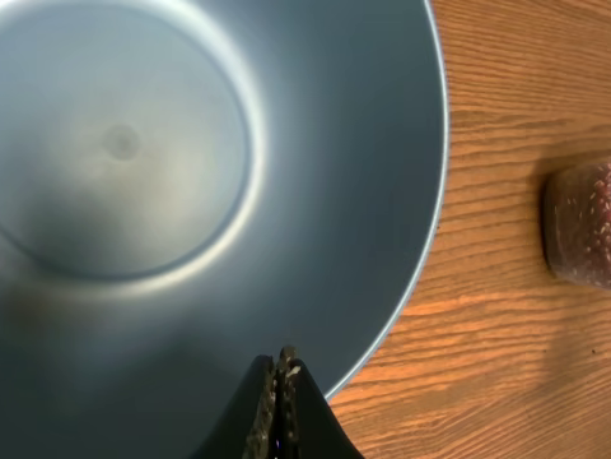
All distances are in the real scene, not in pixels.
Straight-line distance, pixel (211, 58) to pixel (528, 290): 260 millimetres.
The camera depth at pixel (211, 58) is 173 millimetres.
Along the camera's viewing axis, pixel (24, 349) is 133 millimetres out.
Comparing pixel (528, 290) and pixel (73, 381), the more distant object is pixel (528, 290).
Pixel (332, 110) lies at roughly 159 millimetres from the camera.
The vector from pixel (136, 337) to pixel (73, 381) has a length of 26 millimetres.
